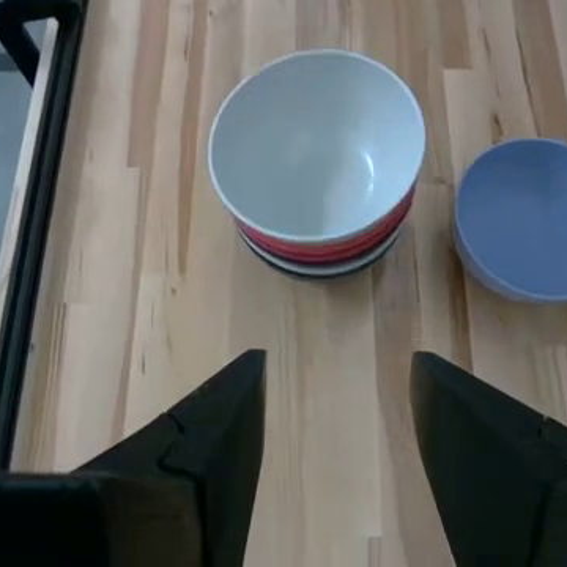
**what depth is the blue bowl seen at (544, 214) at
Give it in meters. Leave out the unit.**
0.480

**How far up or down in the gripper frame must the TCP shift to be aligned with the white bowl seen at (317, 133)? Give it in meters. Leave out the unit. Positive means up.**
+0.033

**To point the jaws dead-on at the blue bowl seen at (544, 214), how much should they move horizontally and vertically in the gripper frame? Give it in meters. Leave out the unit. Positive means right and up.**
+0.218, -0.044

